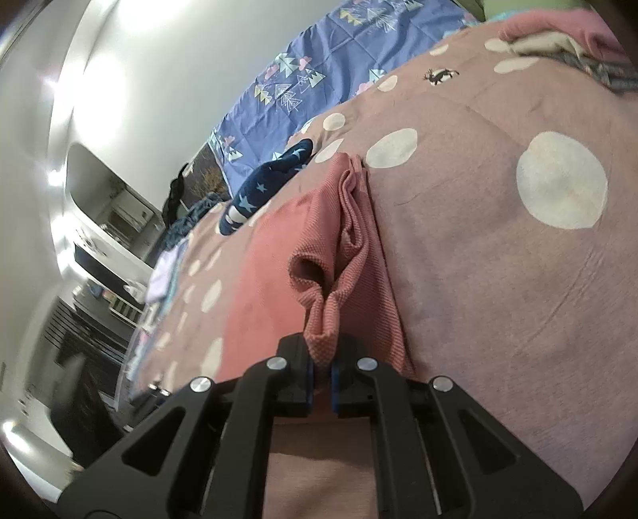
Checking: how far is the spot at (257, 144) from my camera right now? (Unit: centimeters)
Approximately 112.5 cm.
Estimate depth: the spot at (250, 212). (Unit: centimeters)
Approximately 60.8 cm.
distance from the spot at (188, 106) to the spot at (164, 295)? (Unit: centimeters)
Approximately 115.5 cm.
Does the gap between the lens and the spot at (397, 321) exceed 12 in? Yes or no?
No.
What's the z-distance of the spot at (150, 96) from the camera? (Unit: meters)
Approximately 1.115 m.
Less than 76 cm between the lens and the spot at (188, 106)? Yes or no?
No.
